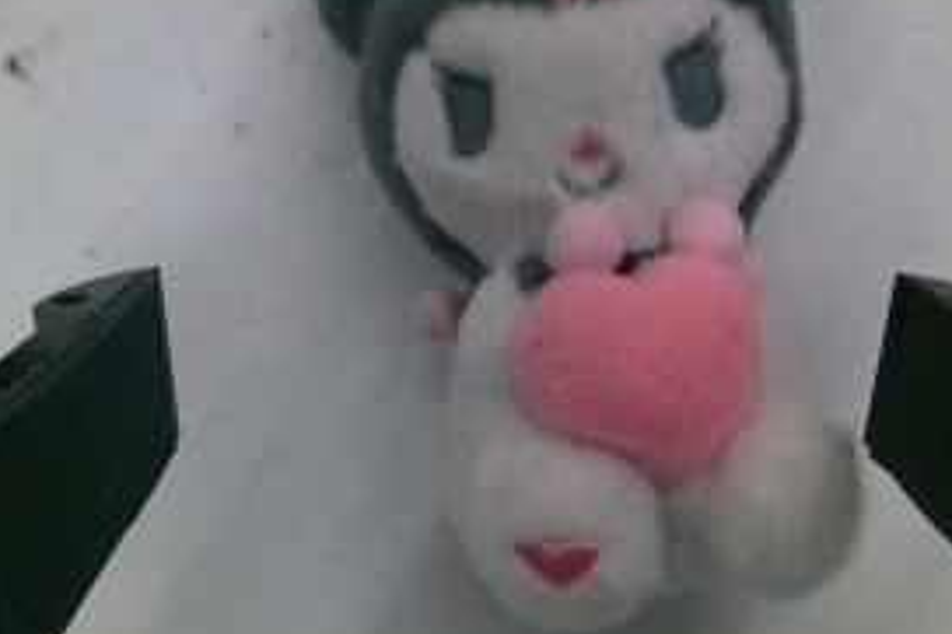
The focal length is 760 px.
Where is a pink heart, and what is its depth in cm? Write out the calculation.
Location: (638, 348)
Opposite edges: (533, 297), (749, 397)
Size in the image = sqrt((749 - 533)**2 + (397 - 297)**2) = 238 px
Real size ~ 2.7 cm
Distance from the camera = focal length * real size / size in the image = 760 * 2.7 / 238 = 8.6 cm
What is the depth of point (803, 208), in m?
0.141
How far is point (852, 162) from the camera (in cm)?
14.1
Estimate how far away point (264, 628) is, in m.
0.134
